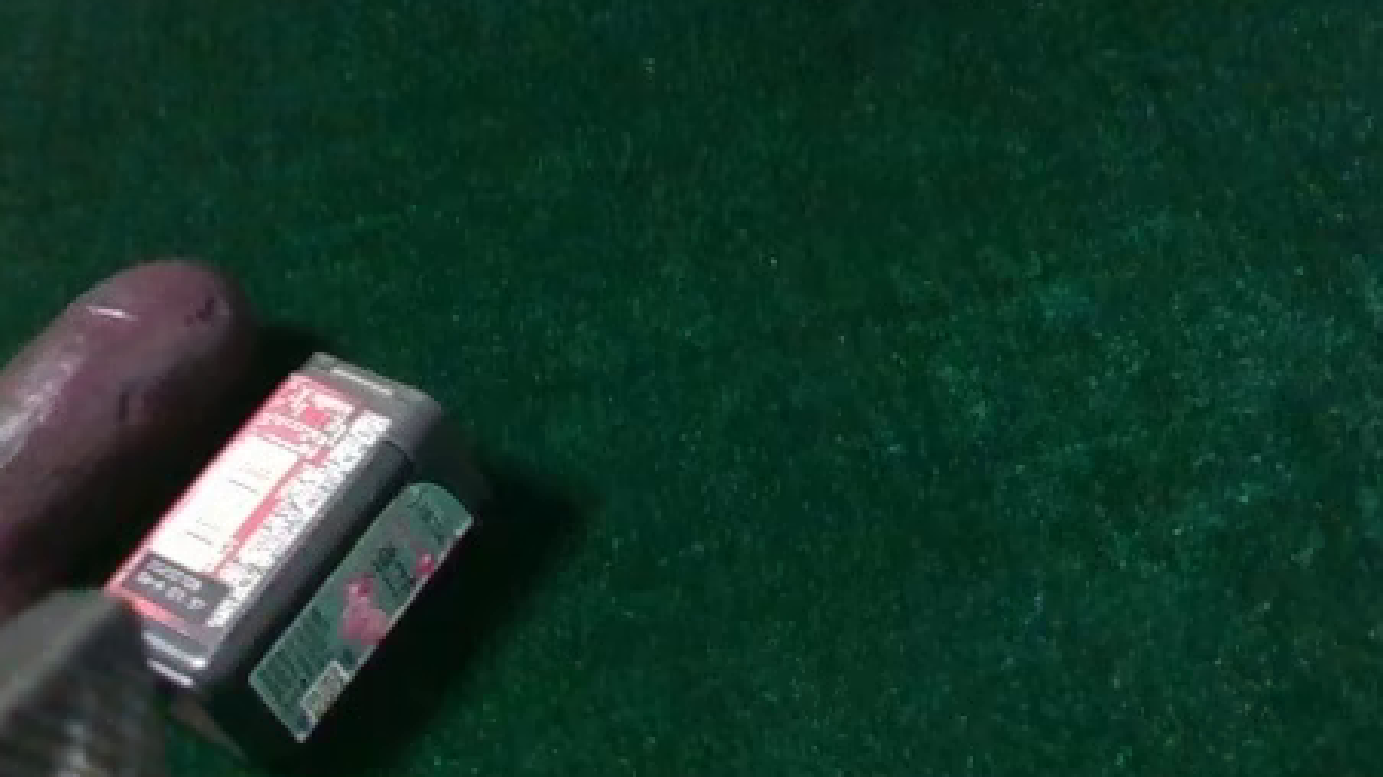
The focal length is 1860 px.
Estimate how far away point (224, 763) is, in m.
0.416
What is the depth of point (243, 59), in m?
0.567
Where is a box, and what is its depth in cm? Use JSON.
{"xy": [298, 552], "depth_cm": 39.6}
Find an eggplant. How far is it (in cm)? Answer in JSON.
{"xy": [22, 448], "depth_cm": 42.6}
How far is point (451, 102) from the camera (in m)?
0.546
